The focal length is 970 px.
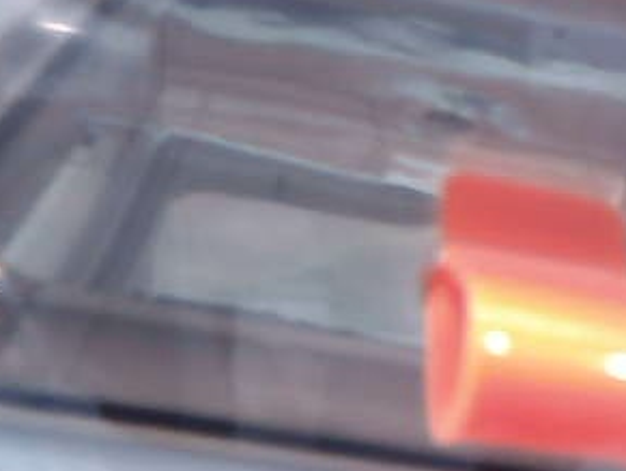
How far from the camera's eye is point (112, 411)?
0.089 meters

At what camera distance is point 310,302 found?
0.086 meters

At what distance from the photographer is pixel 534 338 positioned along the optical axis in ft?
0.229

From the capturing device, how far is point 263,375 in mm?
87

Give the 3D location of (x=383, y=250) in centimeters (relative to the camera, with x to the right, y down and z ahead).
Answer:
(0.6, 0.1, 8.5)

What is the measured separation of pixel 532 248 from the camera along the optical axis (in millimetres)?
80

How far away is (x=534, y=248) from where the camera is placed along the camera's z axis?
0.262 ft

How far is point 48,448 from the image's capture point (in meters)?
0.091

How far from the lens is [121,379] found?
8.8 cm

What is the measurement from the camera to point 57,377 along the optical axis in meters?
0.089

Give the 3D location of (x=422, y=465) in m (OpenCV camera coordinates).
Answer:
(0.010, 0.021, 0.088)
